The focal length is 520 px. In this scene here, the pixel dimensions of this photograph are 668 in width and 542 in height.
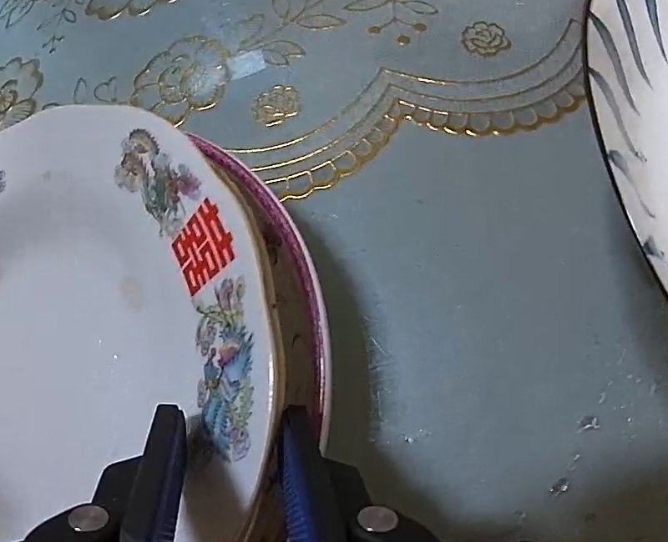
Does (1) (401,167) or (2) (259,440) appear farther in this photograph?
(1) (401,167)

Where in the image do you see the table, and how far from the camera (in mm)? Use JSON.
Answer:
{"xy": [449, 286], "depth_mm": 164}

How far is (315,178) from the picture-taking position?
18.8 centimetres

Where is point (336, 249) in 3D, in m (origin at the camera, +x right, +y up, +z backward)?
(0.001, 0.007, -0.177)

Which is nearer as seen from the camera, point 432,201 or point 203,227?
point 203,227

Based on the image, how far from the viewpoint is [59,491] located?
0.453ft

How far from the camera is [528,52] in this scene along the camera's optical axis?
18.7 cm

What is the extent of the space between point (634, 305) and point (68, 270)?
0.191 meters

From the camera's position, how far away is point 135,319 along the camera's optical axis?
14.8 centimetres

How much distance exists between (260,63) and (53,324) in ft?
0.465

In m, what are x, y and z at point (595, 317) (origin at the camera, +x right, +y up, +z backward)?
(0.085, -0.014, -0.149)

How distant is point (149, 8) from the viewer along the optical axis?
0.253 m

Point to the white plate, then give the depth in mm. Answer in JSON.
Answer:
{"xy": [65, 335], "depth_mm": 155}

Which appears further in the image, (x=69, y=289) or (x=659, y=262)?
(x=69, y=289)

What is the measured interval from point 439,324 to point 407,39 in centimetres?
12.1

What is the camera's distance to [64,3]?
285 mm

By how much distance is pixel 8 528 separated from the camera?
0.440ft

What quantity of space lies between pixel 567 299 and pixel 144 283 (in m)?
0.133

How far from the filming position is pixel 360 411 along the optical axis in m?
0.156
